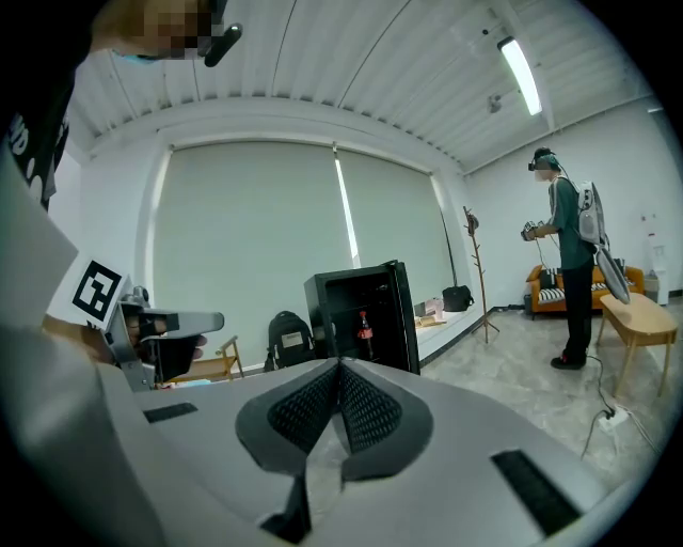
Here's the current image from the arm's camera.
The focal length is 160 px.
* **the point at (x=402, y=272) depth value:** 27.0 in.
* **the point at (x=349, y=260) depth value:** 58.4 in.
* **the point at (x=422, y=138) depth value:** 70.9 in.
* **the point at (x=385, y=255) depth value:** 64.8 in.
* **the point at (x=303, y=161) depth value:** 54.4 in.
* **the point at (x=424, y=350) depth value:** 57.1 in.
